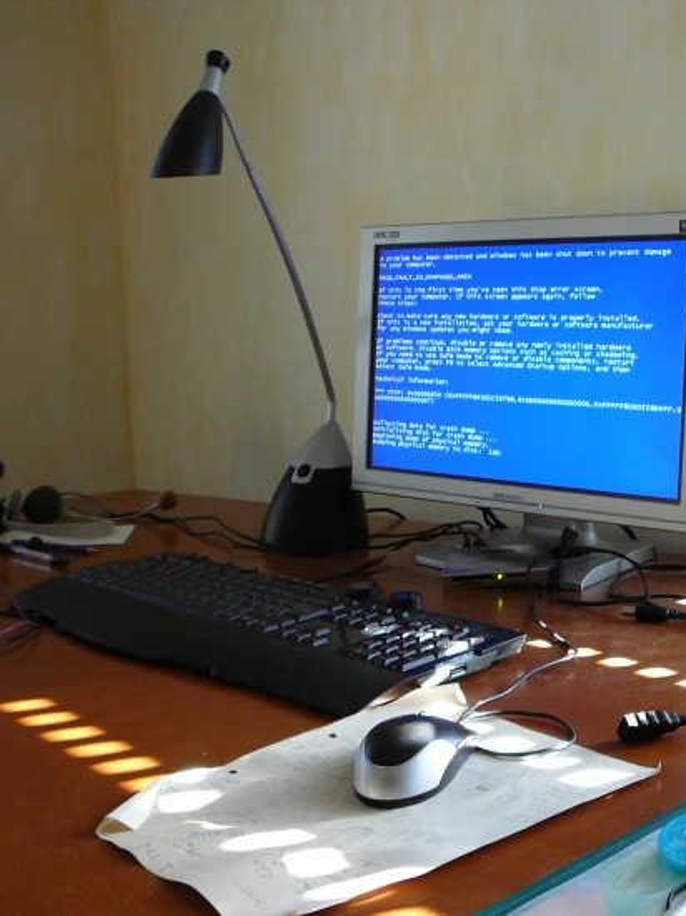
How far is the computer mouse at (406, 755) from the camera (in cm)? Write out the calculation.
Edge pixels: (357, 752), (472, 752)
True span across the view ≈ 8.0 cm
Span in pixels = 472 - 357 = 115 px
Focal length ≈ 1130 px
Depth = focal length · true span / span in pixels = 1130 · 8.0 / 115 = 78.6 cm
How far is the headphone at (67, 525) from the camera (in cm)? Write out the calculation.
Edge pixels: (6, 502), (173, 508)
True span across the view ≈ 26.5 cm
Span in pixels = √((173 - 6)² + (508 - 502)²) = 167 px
Depth = focal length · true span / span in pixels = 1130 · 26.5 / 167 = 179.3 cm
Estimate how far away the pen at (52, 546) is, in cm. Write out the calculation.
Edge pixels: (13, 538), (92, 553)
True span across the view ≈ 11.7 cm
Span in pixels = √((92 - 13)² + (553 - 538)²) = 80 px
Depth = focal length · true span / span in pixels = 1130 · 11.7 / 80 = 165.3 cm
